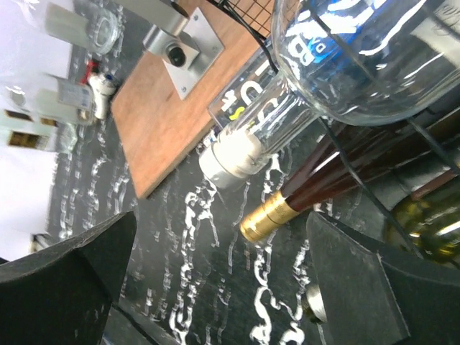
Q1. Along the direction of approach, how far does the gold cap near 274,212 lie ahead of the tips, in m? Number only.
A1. 0.081

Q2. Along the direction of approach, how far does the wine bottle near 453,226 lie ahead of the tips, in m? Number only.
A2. 0.009

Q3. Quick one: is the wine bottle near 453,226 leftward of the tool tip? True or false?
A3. False

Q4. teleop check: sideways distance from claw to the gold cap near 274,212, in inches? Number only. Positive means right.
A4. +1.9

